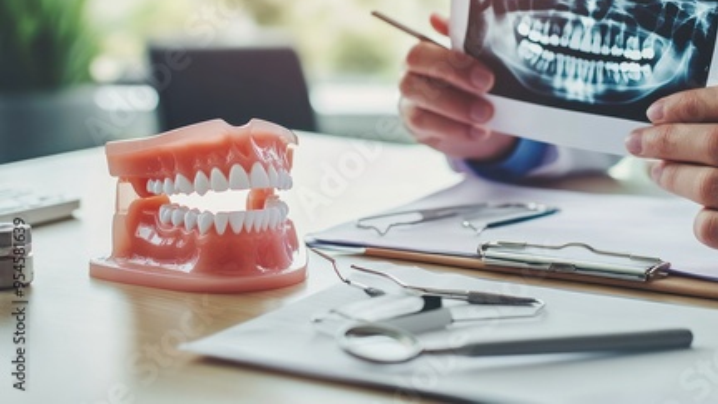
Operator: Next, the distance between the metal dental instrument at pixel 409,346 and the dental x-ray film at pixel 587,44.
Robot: The distance is about 28.0 cm.
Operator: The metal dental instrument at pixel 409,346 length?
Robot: 15.5 cm or so.
